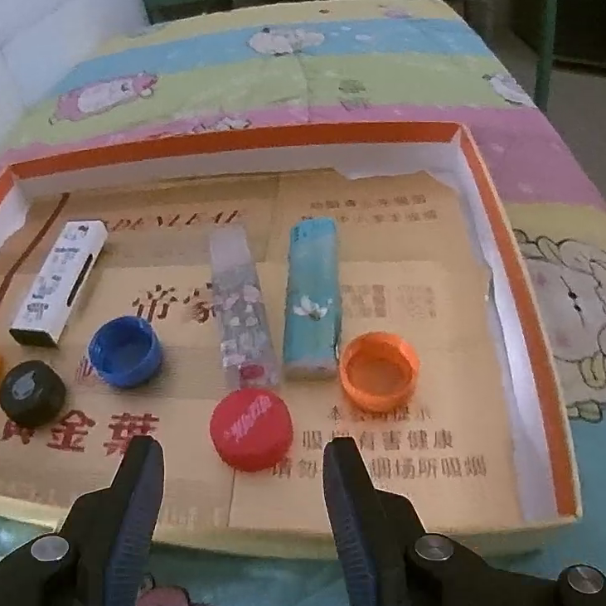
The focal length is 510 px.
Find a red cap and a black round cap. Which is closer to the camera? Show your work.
Red cap: pixel (249, 424), depth ≈ 17.7 cm
Black round cap: pixel (32, 395), depth ≈ 20.2 cm
Depths: 17.7 < 20.2
Closer to the camera: red cap
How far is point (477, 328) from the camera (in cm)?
20.1
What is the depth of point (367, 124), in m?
0.27
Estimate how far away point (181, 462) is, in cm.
18.6
